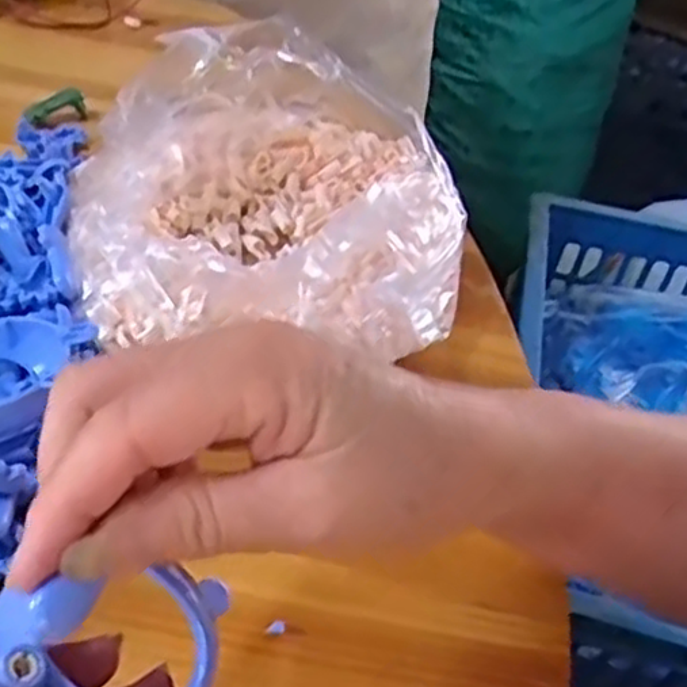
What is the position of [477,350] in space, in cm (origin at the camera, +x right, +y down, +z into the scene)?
(6.4, 0.3, 42.3)

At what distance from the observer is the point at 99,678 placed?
8.84 inches

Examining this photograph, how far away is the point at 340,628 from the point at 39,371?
0.158m

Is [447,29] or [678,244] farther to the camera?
[447,29]

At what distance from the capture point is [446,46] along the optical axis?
4.689 feet

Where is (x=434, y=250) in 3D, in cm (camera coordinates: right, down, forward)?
(4.1, -4.3, 40.5)

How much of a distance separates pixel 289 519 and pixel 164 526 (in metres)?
0.029

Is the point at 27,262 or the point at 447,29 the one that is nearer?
the point at 27,262

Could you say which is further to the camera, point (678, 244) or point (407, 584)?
point (678, 244)

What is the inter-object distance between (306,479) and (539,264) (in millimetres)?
944

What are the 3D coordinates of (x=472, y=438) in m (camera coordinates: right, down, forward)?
(0.033, 0.024, 0.224)

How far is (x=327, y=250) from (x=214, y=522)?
210 mm

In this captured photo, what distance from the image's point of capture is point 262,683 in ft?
0.950

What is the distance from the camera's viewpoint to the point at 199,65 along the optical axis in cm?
44.2

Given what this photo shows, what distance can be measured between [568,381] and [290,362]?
92.5cm

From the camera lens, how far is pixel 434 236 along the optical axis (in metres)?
0.414

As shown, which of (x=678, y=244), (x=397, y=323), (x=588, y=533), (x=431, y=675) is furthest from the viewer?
(x=678, y=244)

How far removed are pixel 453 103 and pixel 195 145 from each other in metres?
1.050

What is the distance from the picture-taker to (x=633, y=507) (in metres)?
0.248

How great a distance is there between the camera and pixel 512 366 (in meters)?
0.419

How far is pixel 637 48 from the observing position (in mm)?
1825

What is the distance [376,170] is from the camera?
493 millimetres

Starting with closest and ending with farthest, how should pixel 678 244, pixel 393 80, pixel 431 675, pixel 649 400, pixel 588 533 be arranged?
pixel 588 533, pixel 431 675, pixel 393 80, pixel 649 400, pixel 678 244
